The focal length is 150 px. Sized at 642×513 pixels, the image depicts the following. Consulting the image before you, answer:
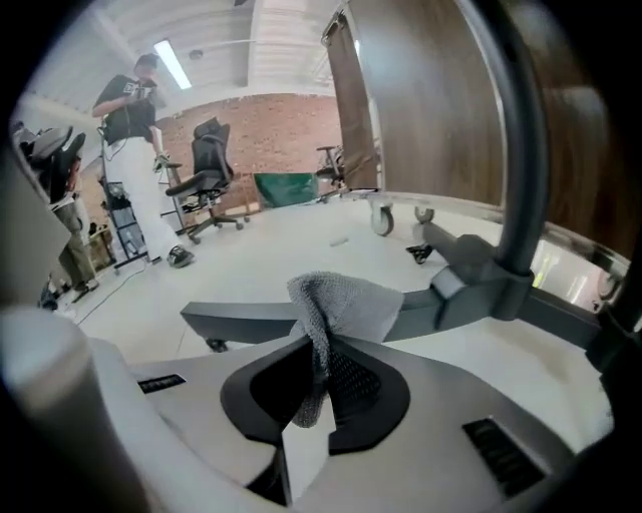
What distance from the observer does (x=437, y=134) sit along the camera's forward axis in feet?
0.966

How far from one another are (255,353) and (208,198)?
178.3cm

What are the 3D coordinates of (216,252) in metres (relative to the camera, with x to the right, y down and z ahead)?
(-0.673, -0.014, 0.863)

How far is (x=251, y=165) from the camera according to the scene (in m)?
3.102

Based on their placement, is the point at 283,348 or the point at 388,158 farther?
the point at 388,158

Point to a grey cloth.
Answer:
(344,304)

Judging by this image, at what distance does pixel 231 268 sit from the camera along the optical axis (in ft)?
2.092

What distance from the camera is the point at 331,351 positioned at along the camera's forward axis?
0.298 ft

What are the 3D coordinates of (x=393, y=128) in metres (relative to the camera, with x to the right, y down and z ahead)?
(0.258, -0.447, 0.409)

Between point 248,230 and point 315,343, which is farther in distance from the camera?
point 248,230

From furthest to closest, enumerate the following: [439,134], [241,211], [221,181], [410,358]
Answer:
1. [241,211]
2. [221,181]
3. [439,134]
4. [410,358]

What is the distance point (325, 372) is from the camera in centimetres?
9.1

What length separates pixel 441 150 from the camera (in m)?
0.307

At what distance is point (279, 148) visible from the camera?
3204 mm

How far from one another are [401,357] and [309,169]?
430.7cm

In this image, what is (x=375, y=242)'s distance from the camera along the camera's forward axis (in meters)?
0.672

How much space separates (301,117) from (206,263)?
14.057ft

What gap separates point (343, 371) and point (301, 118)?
4708mm
